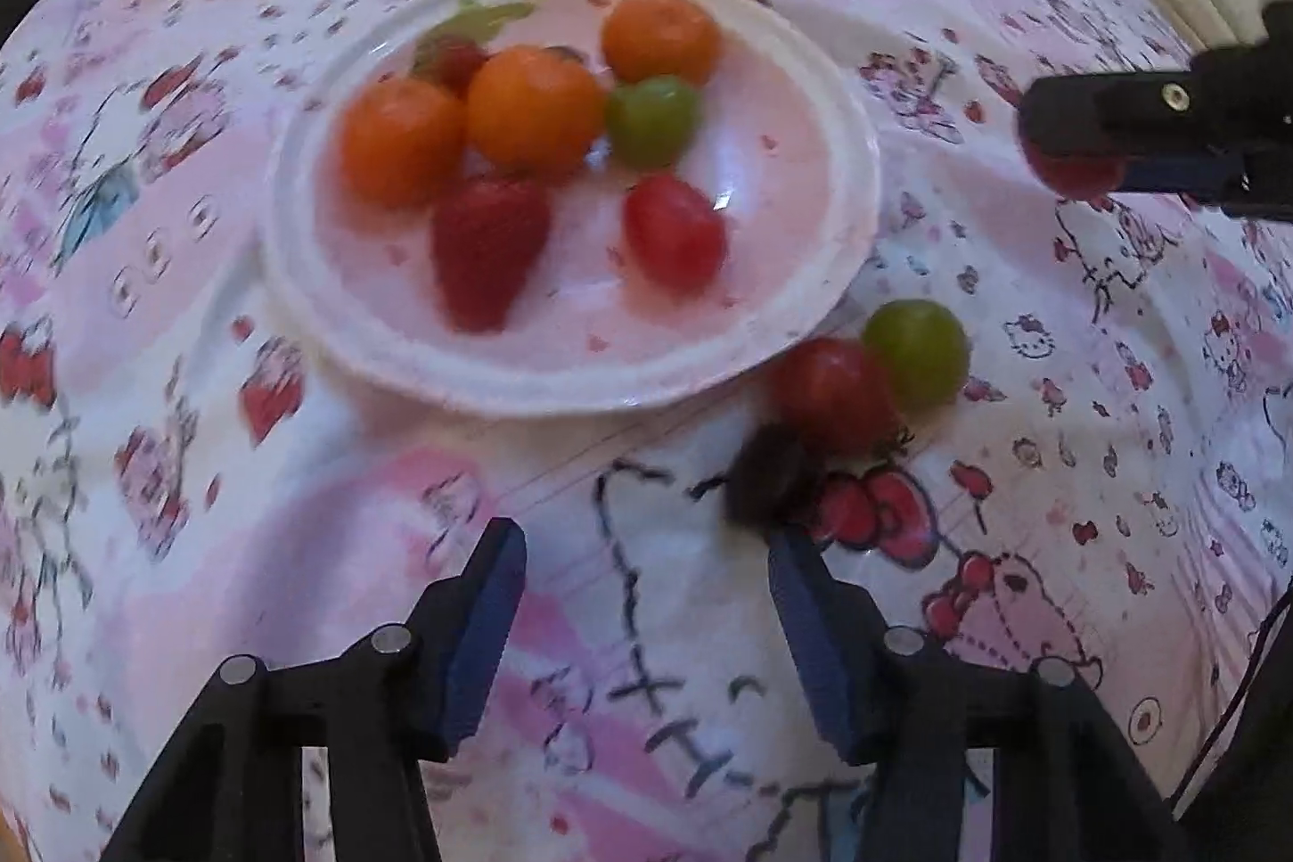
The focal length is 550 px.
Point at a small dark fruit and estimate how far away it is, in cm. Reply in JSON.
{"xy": [772, 477], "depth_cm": 12.7}
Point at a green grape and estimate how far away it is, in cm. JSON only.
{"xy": [919, 351], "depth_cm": 13.3}
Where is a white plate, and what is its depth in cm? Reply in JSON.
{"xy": [830, 117], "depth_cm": 16.5}
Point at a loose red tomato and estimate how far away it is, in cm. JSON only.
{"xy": [830, 392], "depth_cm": 12.7}
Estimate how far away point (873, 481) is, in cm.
13.9
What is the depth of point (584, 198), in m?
0.17
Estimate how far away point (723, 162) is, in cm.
17.6
